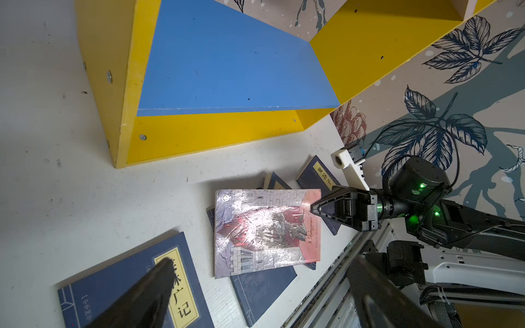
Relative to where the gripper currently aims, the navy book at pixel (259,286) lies 0 millimeters to the left and 242 millimeters down.
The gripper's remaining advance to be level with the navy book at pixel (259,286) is 135 millimeters.
